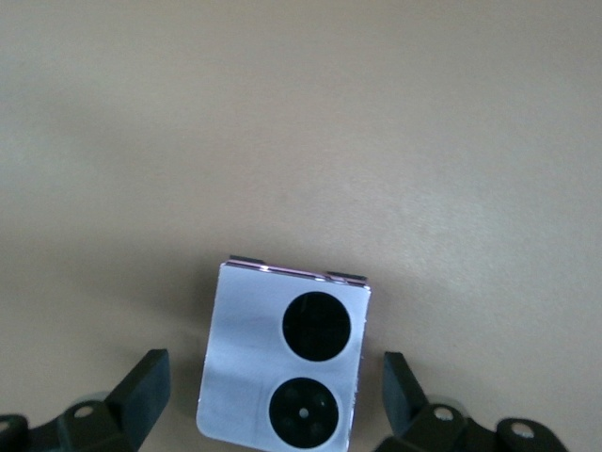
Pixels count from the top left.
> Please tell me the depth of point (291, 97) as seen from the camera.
19.8 centimeters
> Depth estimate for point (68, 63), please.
21.6 centimeters
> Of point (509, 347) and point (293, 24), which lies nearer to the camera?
point (509, 347)
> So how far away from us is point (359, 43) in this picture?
19.6 centimeters
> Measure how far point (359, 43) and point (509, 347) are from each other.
17.4 centimeters
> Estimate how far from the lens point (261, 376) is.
16.6 centimeters
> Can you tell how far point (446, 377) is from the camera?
17.7 centimeters
